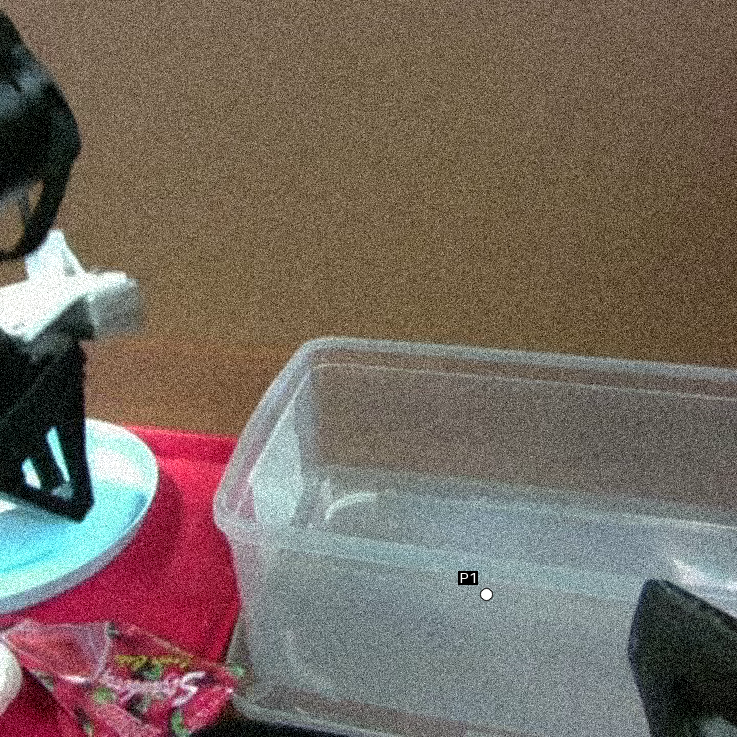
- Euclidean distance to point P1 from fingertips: 16.1 centimetres
